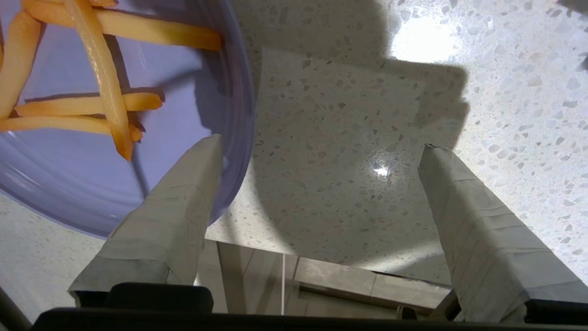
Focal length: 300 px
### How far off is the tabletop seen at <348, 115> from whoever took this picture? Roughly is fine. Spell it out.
One hundred forty-four millimetres

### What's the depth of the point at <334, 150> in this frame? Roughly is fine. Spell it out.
One hundred fifty-five millimetres

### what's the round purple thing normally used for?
It's normally used for holding or serving food.

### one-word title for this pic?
Fries

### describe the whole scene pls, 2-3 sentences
A wrist or hand-held camera looks down at a pale speckled counter, with two tape-wrapped gripper fingers reaching in from the bottom. A purple plate holding several fries sits at the upper left. Shadows fall across the counter, and there are bright light reflections on its surface.

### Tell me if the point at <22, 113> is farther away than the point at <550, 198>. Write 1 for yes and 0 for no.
1

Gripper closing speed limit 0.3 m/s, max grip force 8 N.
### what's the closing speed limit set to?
0.3 m/s

